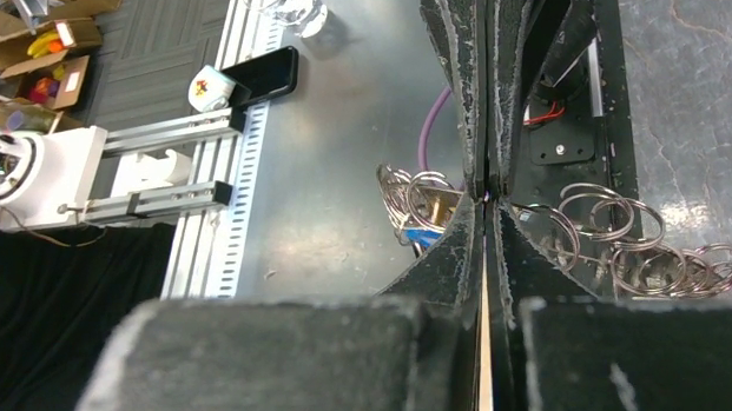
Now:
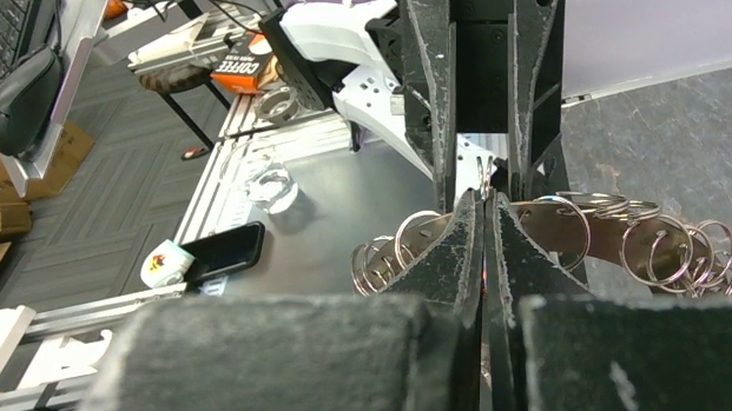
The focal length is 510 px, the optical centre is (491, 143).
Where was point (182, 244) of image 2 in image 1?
[222, 69]
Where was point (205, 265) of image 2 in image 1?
[247, 90]
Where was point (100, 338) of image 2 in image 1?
[167, 156]
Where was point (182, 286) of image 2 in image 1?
[228, 111]
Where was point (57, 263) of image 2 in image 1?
[132, 75]
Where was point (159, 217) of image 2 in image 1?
[212, 31]
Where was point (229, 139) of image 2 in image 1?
out of view
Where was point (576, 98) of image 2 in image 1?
out of view
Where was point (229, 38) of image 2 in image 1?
out of view
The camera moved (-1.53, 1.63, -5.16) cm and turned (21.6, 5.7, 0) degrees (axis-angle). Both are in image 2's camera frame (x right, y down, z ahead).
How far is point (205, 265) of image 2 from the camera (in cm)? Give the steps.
Same point in image 1: (247, 90)
Lens distortion: small
With the camera's turn undone = (247, 90) rotated by (-21.6, -5.7, 0) degrees = (171, 289)
Shift in x = 171 - 205 = -34 px
Pixels from centre = 171 - 491 = -320 px
Depth = (focal length × move right - pixels from centre × move ahead) / shift = (510 × (-1.53) - (-320) × (-5.16)) / (-34) = (-780.3 - 1651.2) / (-34) = -2431.5 / (-34) = 71.5 cm
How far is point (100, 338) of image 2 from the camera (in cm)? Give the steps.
Same point in image 1: (167, 156)
Lens distortion: small
With the camera's turn undone = (167, 156) rotated by (-21.6, -5.7, 0) degrees = (56, 370)
Shift in x = 56 - 100 = -44 px
Pixels from centre = 56 - 491 = -435 px
Depth = (focal length × move right - pixels from centre × move ahead) / shift = (510 × (-1.53) - (-435) × (-5.16)) / (-44) = (-780.3 - 2244.6) / (-44) = -3024.9 / (-44) = 68.7 cm
